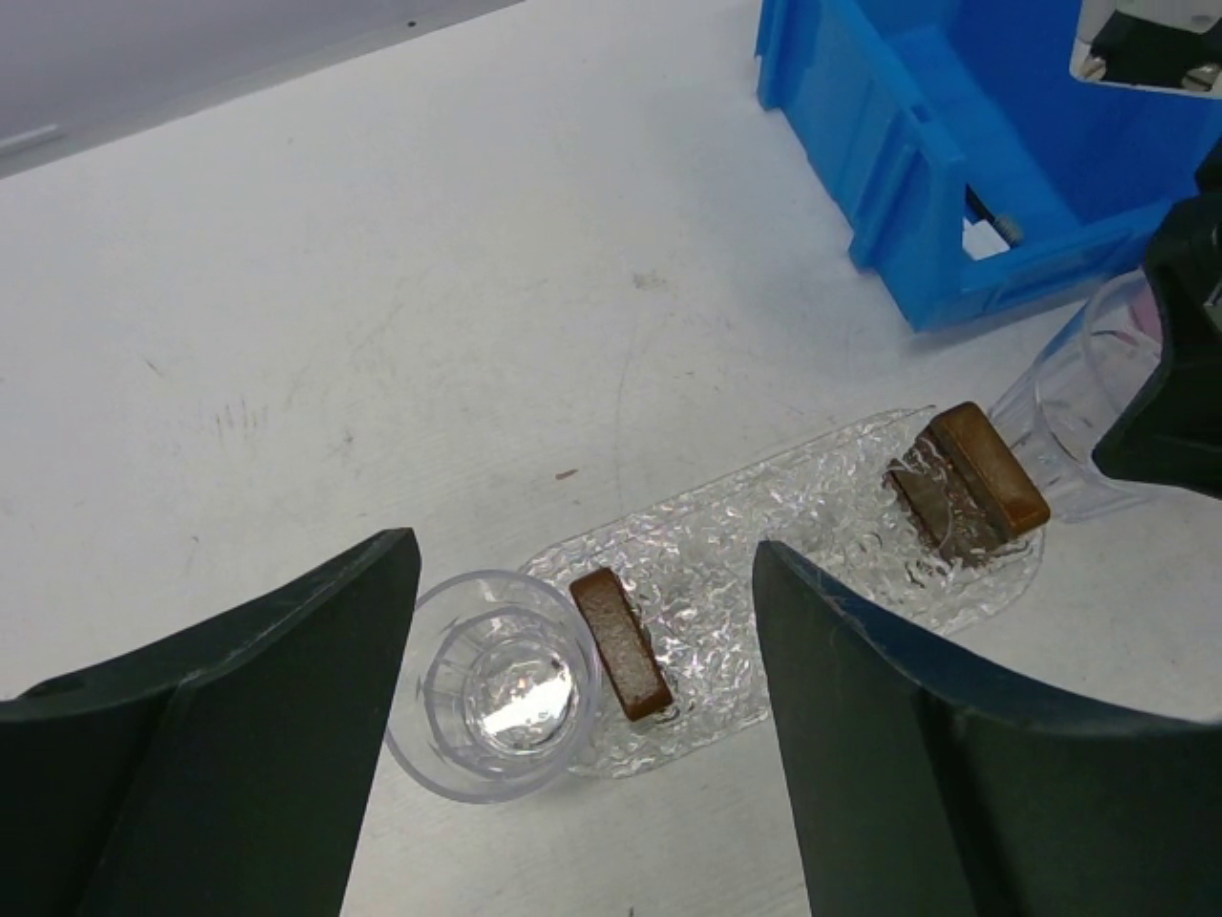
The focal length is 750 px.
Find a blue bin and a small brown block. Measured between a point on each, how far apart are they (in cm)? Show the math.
Blue bin: at (919, 104), depth ~ 34.0 cm
Small brown block: at (600, 597), depth ~ 29.3 cm
Gap across the image ~ 26.1 cm
Depth gap = 34.0 - 29.3 = 4.7 cm
Total distance = sqrt(gap across the image**2 + depth gap**2) = sqrt(26.1**2 + 4.7**2) = 26.5 cm
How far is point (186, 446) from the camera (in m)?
0.416
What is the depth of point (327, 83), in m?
0.512
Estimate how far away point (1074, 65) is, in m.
0.163
